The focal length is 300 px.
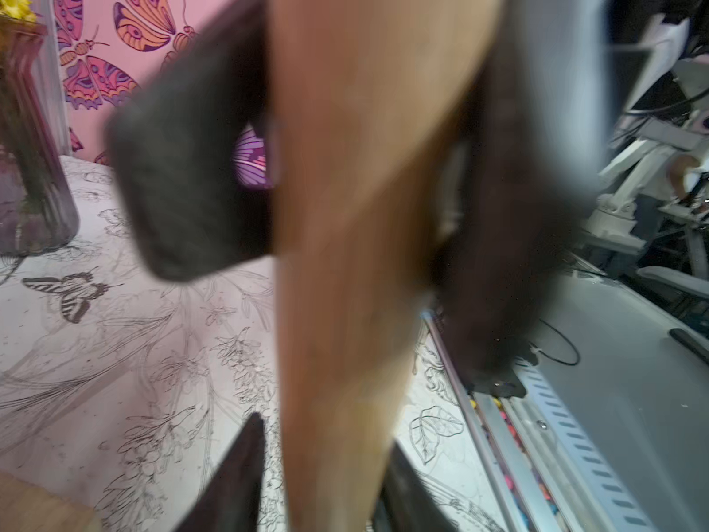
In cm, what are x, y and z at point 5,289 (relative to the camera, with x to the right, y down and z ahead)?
(-34.3, 2.2, 25.2)

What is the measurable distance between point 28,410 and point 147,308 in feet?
0.399

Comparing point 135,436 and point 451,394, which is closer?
point 135,436

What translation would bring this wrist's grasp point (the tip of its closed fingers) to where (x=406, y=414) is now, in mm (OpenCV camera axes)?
(58, 81, 195)

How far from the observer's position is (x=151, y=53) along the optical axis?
509mm

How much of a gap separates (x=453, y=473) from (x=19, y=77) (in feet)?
1.690

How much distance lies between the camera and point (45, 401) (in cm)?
19.1

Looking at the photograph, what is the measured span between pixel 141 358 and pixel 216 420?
9.1 cm

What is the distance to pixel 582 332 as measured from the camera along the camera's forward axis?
525 millimetres

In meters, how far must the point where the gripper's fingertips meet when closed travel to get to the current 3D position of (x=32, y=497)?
0.154

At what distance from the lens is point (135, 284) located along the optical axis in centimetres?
31.4

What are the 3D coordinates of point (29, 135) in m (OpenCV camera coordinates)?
(-0.336, -0.126, 0.264)

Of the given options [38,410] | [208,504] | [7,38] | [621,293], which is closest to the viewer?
[208,504]

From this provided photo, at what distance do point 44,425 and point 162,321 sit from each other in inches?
4.58

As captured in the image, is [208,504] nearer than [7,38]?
Yes

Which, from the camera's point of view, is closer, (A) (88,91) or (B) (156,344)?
(B) (156,344)

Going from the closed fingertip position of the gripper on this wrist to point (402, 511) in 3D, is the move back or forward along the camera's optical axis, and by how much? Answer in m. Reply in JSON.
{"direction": "back", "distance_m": 0.037}

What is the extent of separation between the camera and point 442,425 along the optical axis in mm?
293

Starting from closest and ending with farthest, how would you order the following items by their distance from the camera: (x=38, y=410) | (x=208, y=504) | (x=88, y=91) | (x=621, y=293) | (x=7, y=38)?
(x=208, y=504) < (x=38, y=410) < (x=7, y=38) < (x=88, y=91) < (x=621, y=293)

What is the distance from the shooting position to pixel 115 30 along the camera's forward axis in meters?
0.489

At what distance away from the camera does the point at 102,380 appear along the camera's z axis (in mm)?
217

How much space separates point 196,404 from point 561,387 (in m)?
0.403

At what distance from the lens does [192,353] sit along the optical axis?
0.872 feet

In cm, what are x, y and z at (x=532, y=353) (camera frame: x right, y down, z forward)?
(23.0, 10.7, 43.0)

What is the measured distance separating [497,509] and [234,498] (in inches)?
9.90

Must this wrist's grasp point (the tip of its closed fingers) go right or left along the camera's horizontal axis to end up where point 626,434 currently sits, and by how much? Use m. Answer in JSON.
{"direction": "right", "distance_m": 0.294}

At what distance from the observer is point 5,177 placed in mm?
264
